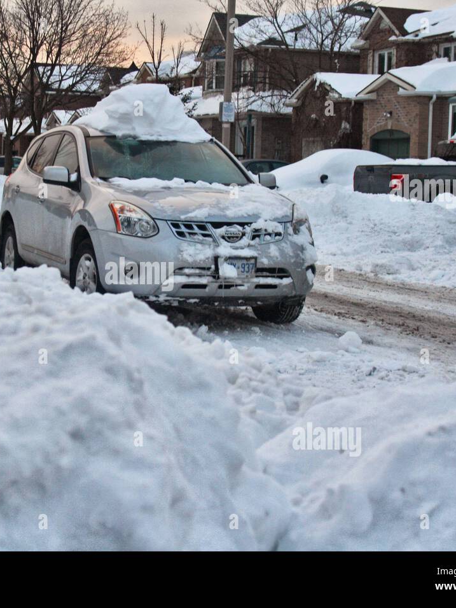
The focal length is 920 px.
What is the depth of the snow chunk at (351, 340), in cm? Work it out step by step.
Edges: (337, 340), (362, 340)
Actual size ≈ 19.5 cm
Size in pixels = 362 - 337 = 25 px
Distance from the camera = focal length * actual size / size in pixels = 920 * 19.5 / 25 = 717.6 cm
